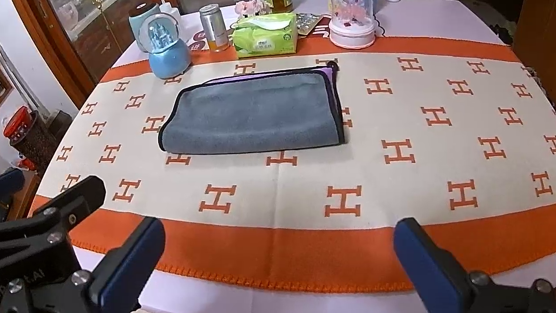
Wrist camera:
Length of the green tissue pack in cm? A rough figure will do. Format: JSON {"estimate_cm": 14}
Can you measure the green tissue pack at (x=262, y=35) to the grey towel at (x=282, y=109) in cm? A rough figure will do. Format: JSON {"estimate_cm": 20}
